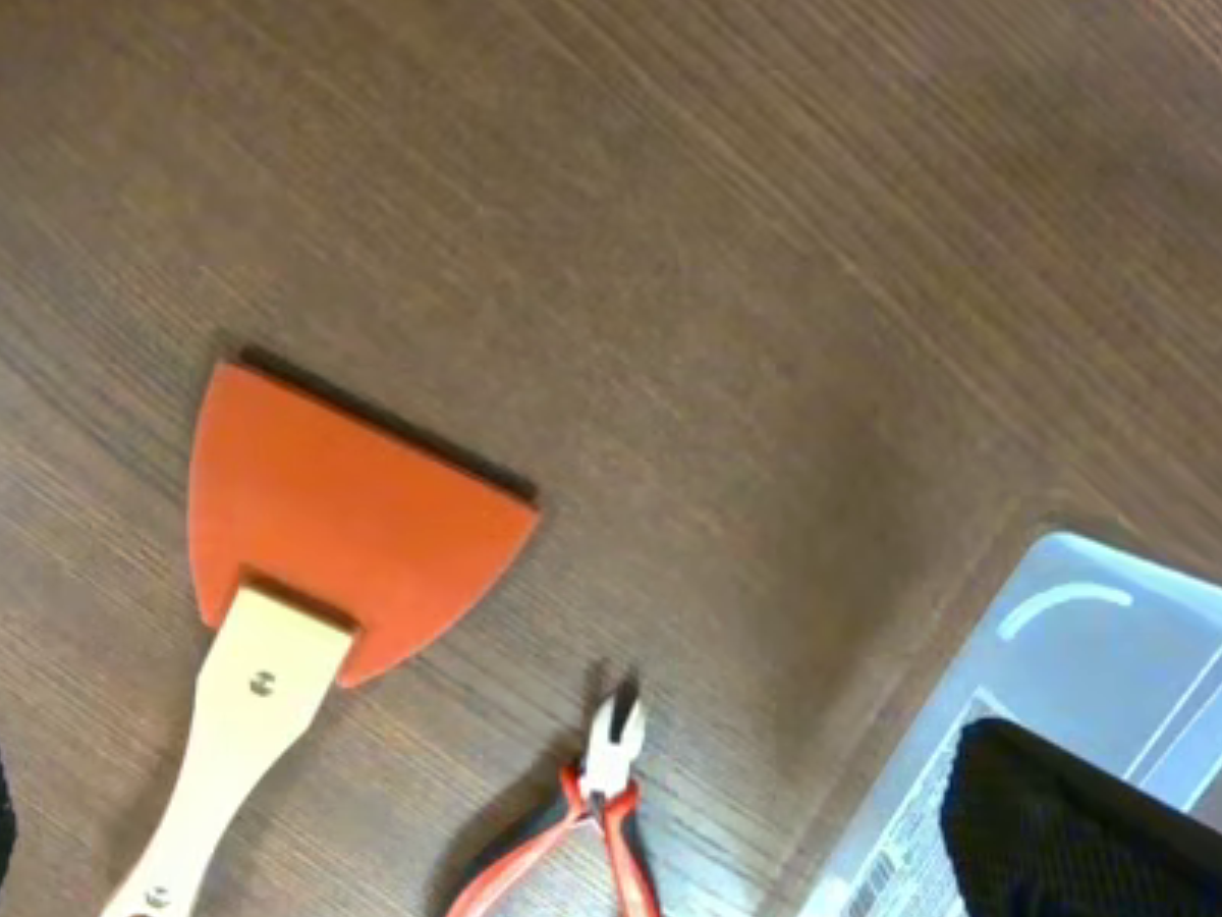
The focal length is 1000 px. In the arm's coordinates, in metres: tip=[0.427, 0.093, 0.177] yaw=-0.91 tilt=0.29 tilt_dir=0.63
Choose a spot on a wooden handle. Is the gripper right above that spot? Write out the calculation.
Wooden handle: pixel (276, 655)
Where the gripper would land: (477, 436)
Error right in the picture ≈ -0.055 m
Error up in the picture ≈ -0.060 m
Picture right, in the arm's axes = (cos(yaw), sin(yaw)) = (cos(-0.91), sin(-0.91)) = (0.614, -0.790)
Picture up, in the arm's axes = (-sin(yaw), cos(yaw)) = (0.790, 0.614)
Move = error right × picture right + error up × picture up = -0.055 × (0.614, -0.790) + (-0.060) × (0.790, 0.614) = (-0.081, 0.007) m
Target = tip + move = (0.427, 0.093) + (-0.081, 0.007) = (0.346, 0.100) m
Distance to move = √((-0.081)² + 0.007²) = 0.081 m
Lined up (within 0.02 m)? 0.081 ≥ 0.02, so no
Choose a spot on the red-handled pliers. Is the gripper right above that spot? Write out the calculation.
Red-handled pliers: pixel (594, 796)
Where the gripper would land: (477, 436)
Error right in the picture ≈ 0.035 m
Error up in the picture ≈ -0.108 m
Picture right, in the arm's axes = (cos(yaw), sin(yaw)) = (cos(-0.91), sin(-0.91)) = (0.614, -0.790)
Picture up, in the arm's axes = (-sin(yaw), cos(yaw)) = (0.790, 0.614)
Move = error right × picture right + error up × picture up = 0.035 × (0.614, -0.790) + (-0.108) × (0.790, 0.614) = (-0.064, -0.094) m
Target = tip + move = (0.427, 0.093) + (-0.064, -0.094) = (0.363, -0.001) m
Distance to move = √((-0.064)² + (-0.094)²) = 0.114 m
Lined up (within 0.02 m)? 0.114 ≥ 0.02, so no
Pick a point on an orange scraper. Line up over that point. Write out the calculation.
Orange scraper: pixel (355, 536)
Where the gripper would land: (477, 436)
Error right in the picture ≈ -0.034 m
Error up in the picture ≈ -0.027 m
Picture right, in the arm's axes = (cos(yaw), sin(yaw)) = (cos(-0.91), sin(-0.91)) = (0.614, -0.790)
Picture up, in the arm's axes = (-sin(yaw), cos(yaw)) = (0.790, 0.614)
Move = error right × picture right + error up × picture up = -0.034 × (0.614, -0.790) + (-0.027) × (0.790, 0.614) = (-0.042, 0.010) m
Target = tip + move = (0.427, 0.093) + (-0.042, 0.010) = (0.385, 0.103) m
Distance to move = √((-0.042)² + 0.010²) = 0.043 m
Lined up to begin with (within 0.02 m)? 0.043 ≥ 0.02, so no
